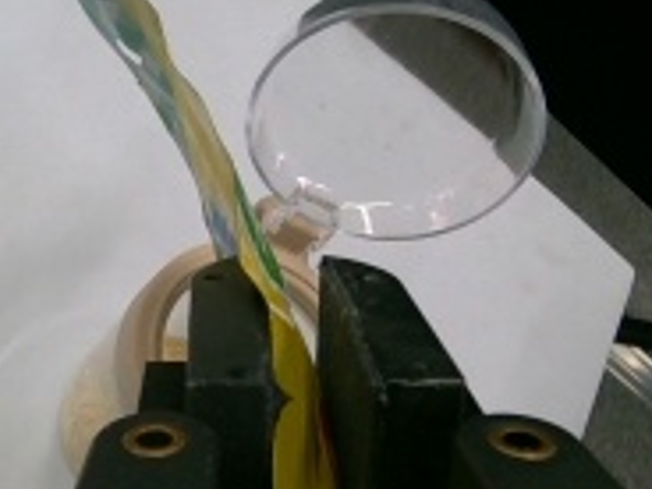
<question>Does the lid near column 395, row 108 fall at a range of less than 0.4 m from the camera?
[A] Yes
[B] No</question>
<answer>A</answer>
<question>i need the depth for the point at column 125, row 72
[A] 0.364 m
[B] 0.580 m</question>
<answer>A</answer>
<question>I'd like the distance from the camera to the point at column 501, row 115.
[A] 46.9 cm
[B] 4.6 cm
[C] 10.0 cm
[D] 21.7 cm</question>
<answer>D</answer>
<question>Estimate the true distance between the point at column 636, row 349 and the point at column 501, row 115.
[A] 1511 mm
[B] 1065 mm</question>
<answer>A</answer>
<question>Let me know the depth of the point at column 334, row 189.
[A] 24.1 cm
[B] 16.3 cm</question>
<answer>A</answer>
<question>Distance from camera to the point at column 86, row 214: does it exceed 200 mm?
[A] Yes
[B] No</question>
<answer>A</answer>
